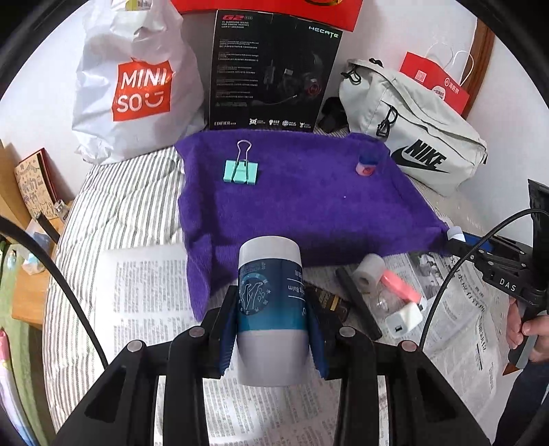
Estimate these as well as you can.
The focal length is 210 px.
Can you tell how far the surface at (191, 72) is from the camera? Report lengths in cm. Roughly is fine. 21cm
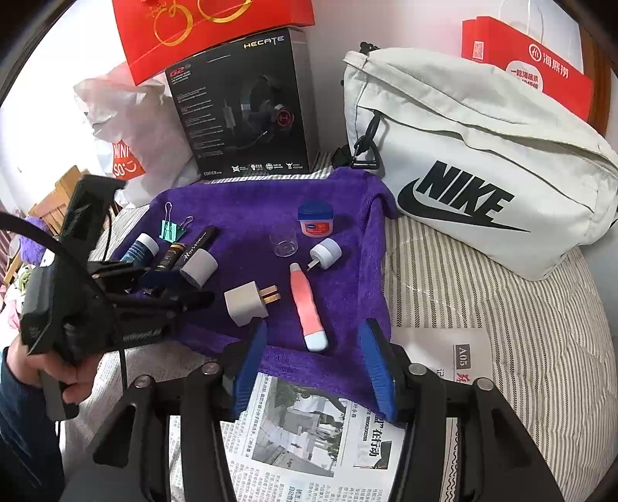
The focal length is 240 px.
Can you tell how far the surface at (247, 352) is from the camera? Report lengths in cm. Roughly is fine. 9cm
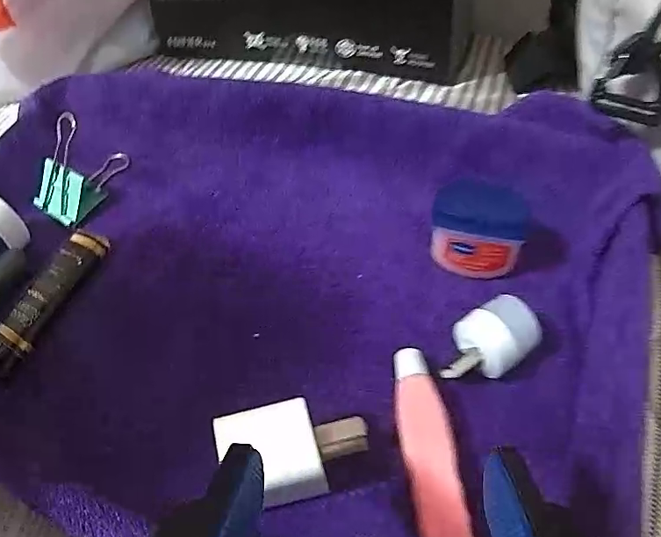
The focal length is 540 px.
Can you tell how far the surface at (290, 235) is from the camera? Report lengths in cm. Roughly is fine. 23cm
